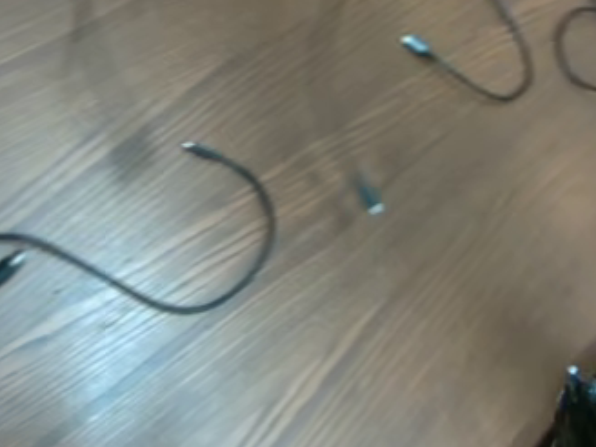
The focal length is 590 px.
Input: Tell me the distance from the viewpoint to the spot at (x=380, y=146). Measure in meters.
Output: Close to 0.625 m.
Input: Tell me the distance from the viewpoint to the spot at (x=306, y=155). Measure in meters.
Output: Close to 0.590 m.
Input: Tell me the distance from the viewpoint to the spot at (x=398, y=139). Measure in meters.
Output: Close to 0.635 m.
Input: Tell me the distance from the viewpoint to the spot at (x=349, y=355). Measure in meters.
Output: Close to 0.545 m.
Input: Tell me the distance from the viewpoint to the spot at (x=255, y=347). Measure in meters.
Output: Close to 0.516 m.
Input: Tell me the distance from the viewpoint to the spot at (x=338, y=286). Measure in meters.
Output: Close to 0.560 m.
